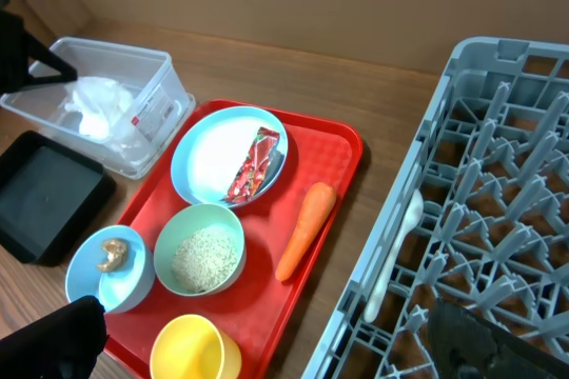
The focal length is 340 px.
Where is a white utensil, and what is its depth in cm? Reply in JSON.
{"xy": [414, 208], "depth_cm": 37.3}
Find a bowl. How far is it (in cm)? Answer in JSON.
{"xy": [199, 216], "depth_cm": 45.3}
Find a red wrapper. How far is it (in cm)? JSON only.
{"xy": [249, 179], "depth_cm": 47.7}
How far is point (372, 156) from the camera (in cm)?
46.6
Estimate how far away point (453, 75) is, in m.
0.39
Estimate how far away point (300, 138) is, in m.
0.51
